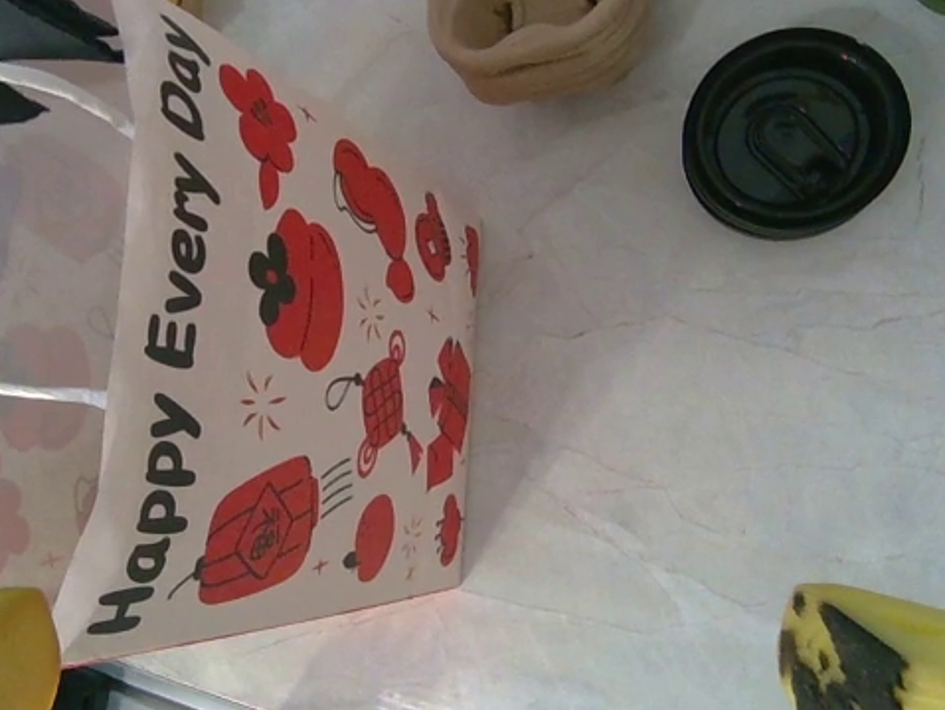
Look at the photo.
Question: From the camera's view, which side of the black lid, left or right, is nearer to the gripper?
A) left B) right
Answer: A) left

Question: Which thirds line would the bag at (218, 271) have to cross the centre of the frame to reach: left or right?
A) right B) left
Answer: A) right

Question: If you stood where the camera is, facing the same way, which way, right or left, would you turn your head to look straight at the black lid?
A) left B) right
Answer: B) right

